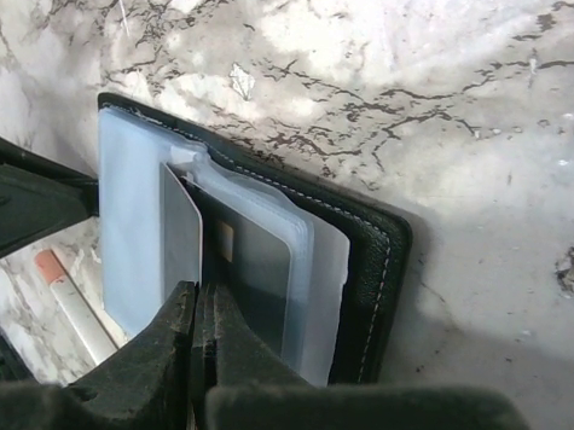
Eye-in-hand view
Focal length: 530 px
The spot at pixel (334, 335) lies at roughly 14.4 cm from the camera.
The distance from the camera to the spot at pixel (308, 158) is 14.1 cm.
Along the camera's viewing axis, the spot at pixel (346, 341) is 14.1 cm out.
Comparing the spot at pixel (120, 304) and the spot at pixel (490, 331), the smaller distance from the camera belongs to the spot at pixel (490, 331).
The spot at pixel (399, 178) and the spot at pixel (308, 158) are 2.8 cm apart.
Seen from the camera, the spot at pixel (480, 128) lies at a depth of 10.6 cm.
